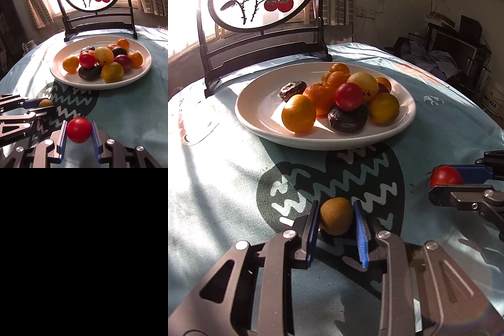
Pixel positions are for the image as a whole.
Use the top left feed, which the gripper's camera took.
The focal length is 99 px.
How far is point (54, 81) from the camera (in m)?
0.236
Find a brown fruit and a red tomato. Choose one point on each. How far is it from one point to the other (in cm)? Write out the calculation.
Brown fruit: at (45, 103), depth: about 17.6 cm
Red tomato: at (79, 129), depth: about 10.1 cm
Gap in the image plane: about 6.8 cm
Depth gap = 17.6 - 10.1 = 7.5 cm
Straight-line distance = sqrt(gap in the image plane^2 + depth gap^2) = sqrt(6.8^2 + 7.5^2) = 10.1 cm
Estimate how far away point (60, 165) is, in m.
0.117
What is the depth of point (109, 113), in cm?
14.8
